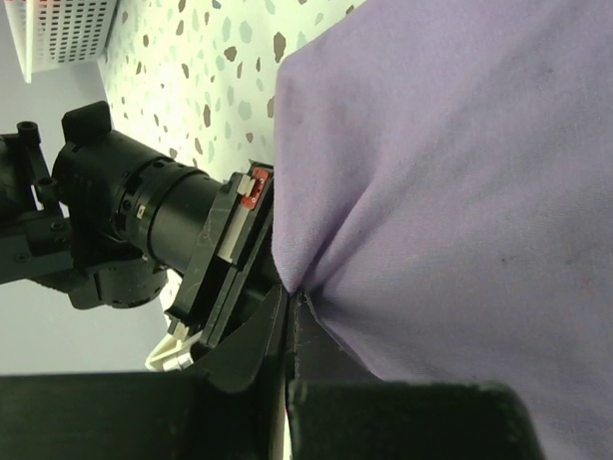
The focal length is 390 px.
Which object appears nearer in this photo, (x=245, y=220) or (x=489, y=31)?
(x=489, y=31)

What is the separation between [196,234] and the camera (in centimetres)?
19.8

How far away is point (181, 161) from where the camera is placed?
1.438 ft

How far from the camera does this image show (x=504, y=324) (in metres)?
0.14

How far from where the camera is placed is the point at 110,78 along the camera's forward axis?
599mm

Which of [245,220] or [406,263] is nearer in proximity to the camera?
[406,263]

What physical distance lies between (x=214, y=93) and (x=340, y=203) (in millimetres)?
250

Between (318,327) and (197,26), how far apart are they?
1.151 feet

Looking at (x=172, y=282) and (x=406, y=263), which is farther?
(x=172, y=282)

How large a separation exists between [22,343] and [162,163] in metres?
0.43

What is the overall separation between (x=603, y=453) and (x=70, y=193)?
27.0 centimetres

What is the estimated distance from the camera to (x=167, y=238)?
20.4cm

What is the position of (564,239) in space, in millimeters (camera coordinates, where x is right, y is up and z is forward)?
(83, -3, 123)

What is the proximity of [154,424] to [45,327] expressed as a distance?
59.5cm

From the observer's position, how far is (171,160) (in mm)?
228

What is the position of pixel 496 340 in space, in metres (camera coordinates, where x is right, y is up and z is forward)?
(0.068, -0.040, 0.137)

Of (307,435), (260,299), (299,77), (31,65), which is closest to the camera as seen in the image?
(307,435)

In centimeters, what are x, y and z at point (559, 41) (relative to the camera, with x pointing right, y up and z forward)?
(8.0, 5.9, 12.0)

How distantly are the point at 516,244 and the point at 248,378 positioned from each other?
0.10 meters

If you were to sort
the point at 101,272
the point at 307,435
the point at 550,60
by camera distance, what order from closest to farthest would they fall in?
the point at 307,435 < the point at 550,60 < the point at 101,272

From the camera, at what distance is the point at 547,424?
135 millimetres

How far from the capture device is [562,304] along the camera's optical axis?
0.13m

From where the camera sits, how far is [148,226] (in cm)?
20.5
